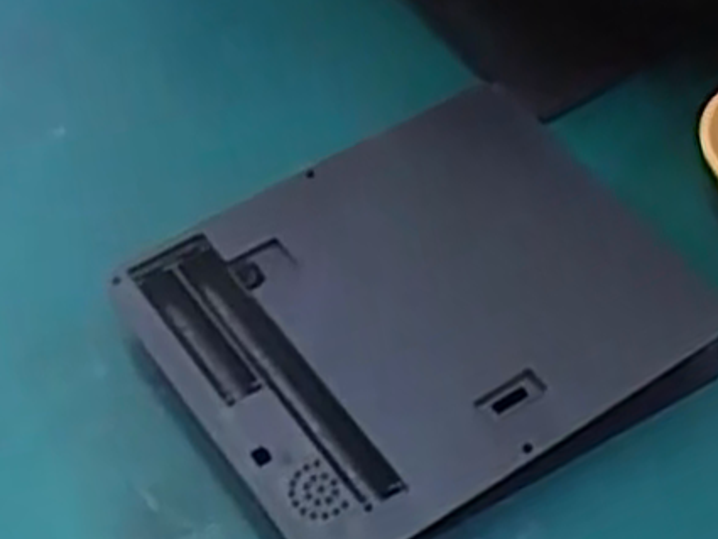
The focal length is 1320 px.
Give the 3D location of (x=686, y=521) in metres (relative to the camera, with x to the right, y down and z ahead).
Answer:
(0.086, 0.066, 0.338)

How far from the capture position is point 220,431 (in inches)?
13.12

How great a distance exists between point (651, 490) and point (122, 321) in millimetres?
151

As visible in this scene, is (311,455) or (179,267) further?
(179,267)

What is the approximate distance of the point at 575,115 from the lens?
1.383ft

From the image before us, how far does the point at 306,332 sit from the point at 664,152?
0.133m

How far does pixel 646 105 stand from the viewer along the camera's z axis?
0.421 meters

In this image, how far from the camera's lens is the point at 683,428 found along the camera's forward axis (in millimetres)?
354

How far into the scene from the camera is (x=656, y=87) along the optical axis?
426 millimetres

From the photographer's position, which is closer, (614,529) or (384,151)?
(614,529)

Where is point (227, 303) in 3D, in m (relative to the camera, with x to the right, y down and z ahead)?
(-0.036, 0.009, 0.365)

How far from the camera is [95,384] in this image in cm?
36.7

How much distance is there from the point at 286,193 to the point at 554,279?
0.262 feet

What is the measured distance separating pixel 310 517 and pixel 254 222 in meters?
0.092

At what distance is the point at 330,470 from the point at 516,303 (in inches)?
2.79

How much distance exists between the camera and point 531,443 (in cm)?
32.6

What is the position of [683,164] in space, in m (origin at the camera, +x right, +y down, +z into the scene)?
(0.099, -0.032, 0.400)

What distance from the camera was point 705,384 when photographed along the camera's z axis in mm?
360

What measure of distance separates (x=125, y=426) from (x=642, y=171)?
0.563ft

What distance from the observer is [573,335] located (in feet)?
1.150

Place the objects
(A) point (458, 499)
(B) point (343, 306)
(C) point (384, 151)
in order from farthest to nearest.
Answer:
(C) point (384, 151) → (B) point (343, 306) → (A) point (458, 499)

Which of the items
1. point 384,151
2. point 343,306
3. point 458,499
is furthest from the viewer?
point 384,151
